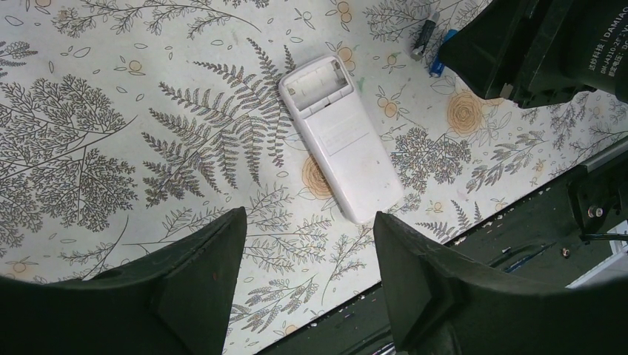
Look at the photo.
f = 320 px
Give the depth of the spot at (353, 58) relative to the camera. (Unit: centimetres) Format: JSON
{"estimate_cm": 26.1}
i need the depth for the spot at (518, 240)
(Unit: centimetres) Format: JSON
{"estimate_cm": 33.1}
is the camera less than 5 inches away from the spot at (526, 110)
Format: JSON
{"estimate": false}
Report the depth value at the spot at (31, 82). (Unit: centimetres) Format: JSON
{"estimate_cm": 20.4}
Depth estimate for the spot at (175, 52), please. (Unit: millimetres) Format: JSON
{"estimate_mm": 224}
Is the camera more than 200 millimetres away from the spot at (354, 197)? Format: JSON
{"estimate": true}
